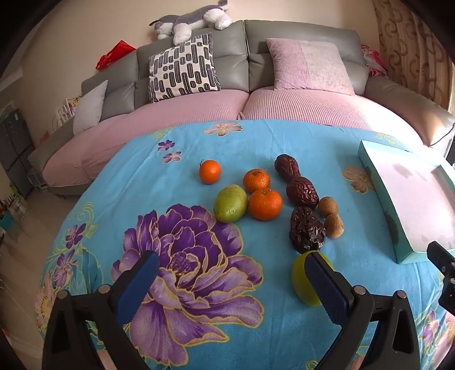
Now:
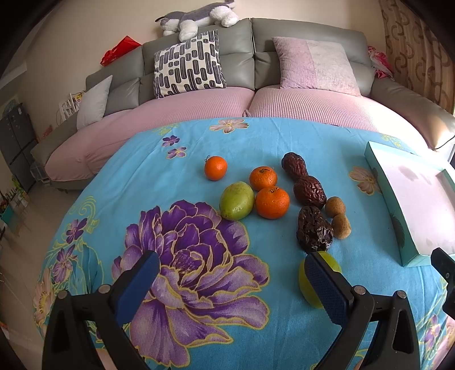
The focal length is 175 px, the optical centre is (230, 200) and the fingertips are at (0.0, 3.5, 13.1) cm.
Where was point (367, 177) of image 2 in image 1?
[360, 176]
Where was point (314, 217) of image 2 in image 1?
[306, 217]
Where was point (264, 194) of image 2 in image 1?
[256, 196]
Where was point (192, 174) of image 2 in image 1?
[188, 177]
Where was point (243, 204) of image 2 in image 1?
[237, 206]
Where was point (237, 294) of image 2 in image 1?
[232, 293]
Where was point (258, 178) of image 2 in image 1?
[251, 180]
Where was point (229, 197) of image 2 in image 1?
[223, 200]
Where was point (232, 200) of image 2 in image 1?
[225, 202]
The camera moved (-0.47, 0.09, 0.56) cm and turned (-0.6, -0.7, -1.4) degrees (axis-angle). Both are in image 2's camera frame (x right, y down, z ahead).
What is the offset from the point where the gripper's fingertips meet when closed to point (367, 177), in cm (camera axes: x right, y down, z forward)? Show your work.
Same point in image 1: (360, 176)
Lens distortion: too large to triangulate
Estimated depth ≈ 22.3 cm
Right of the camera ≈ 22.7 cm
Down from the camera ≈ -3.8 cm
Offset = (right, down, depth) - fingertips = (22.7, -3.8, 22.3) - (0.0, 3.5, 13.1) = (22.7, -7.3, 9.2) cm
Between the fingers? no
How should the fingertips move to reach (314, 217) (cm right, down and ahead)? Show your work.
Same point in image 1: (306, 217)
Lens distortion: small
With the camera's turn undone = (306, 217) rotated by (0.6, 0.7, 1.4) degrees = (308, 217)
Disparity in x = 308 - 314 = -6 px, too small to triangulate
Estimated depth ≈ 16.3 cm
Right of the camera ≈ 8.6 cm
Down from the camera ≈ 1.7 cm
Offset = (right, down, depth) - fingertips = (8.6, 1.7, 16.3) - (0.0, 3.5, 13.1) = (8.6, -1.8, 3.2) cm
Between the fingers? no
